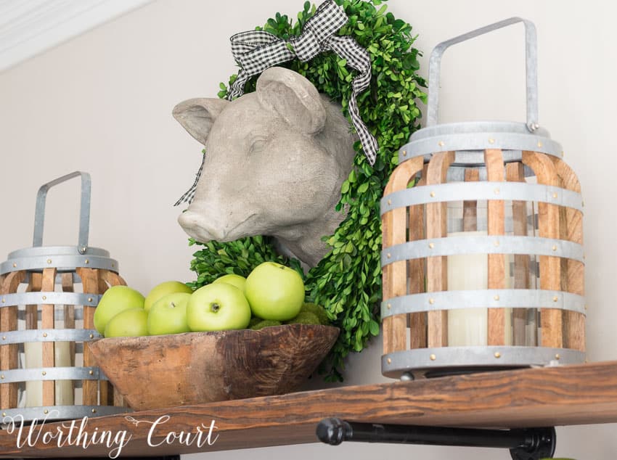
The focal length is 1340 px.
**nearer the camera? the carved wood bowl at pixel (211, 363) or the galvanized metal band at pixel (483, 300)
Tell me briefly.**
The galvanized metal band.

**Which is farther away in this picture, the galvanized metal lantern at pixel (483, 244) or the pig head sculpture? Tell me briefly.**
Farther: the pig head sculpture

**Measured side to side, is the green apple at pixel (218, 308) larger than 0.1 meters?**
no

**What is the longest measurement of the galvanized metal lantern at pixel (483, 244)? Tell me briefly.**
0.40 meters or so.

**Give me the width of the cream candle at pixel (471, 280), please. Tell me briefly.**
Looks like 0.07 meters.

**Is the width of the galvanized metal lantern at pixel (483, 244) above 0.5 meters?**
no

**Quick check: width of the pig head sculpture? Tell me briefly.**
Somewhere near 0.24 meters.

**Please, the length of the cream candle at pixel (471, 280)? Tell me briefly.**
I'd say 0.13 meters.

